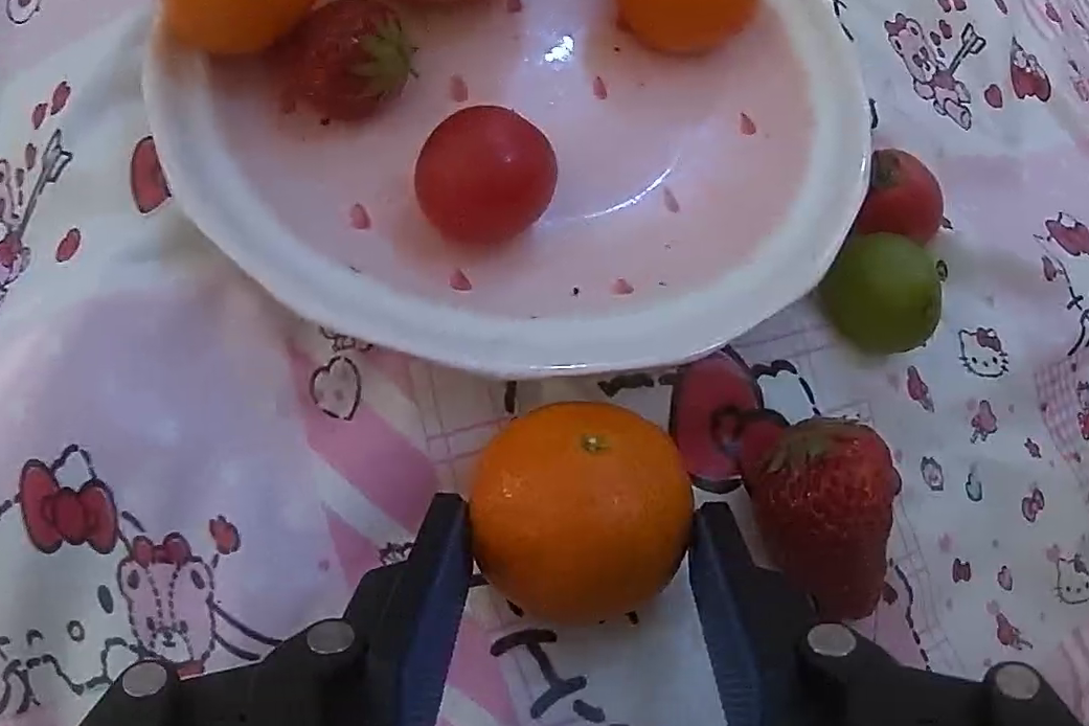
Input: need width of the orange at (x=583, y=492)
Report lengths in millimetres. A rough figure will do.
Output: Approximately 39 mm.
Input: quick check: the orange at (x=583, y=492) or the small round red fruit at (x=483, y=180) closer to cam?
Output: The orange.
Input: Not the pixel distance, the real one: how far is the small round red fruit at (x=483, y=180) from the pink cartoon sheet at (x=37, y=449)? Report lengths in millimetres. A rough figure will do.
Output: Approximately 117 mm.
